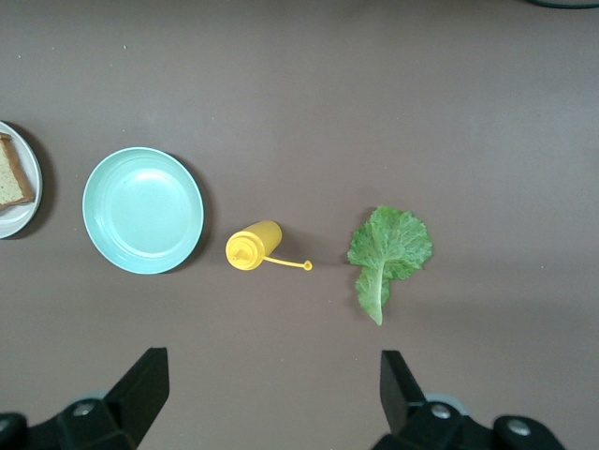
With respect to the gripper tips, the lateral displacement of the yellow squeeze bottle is 47 millimeters to the left.
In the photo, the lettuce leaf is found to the right of the gripper.
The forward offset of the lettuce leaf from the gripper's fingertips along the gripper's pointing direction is 372 millimeters.
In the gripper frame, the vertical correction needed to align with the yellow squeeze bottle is 5 millimeters up.
